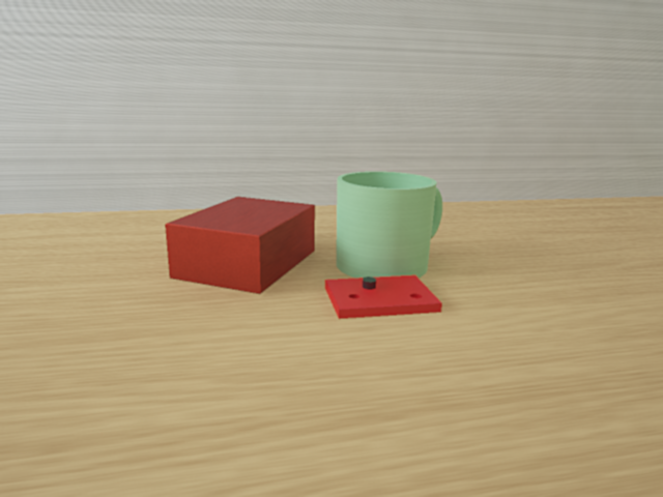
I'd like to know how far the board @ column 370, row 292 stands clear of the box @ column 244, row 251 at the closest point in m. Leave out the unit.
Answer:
0.044
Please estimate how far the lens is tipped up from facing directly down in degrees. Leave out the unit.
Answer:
72
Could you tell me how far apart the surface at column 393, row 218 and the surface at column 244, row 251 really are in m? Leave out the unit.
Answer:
0.127
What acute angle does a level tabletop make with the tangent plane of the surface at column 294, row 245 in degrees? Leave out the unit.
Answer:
90
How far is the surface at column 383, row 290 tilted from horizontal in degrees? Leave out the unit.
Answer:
0
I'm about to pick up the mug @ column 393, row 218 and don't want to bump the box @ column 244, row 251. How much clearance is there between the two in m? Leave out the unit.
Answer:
0.030
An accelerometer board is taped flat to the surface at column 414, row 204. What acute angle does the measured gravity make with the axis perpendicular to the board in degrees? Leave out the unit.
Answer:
89
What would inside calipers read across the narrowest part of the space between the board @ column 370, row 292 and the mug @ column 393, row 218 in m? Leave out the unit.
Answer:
0.005
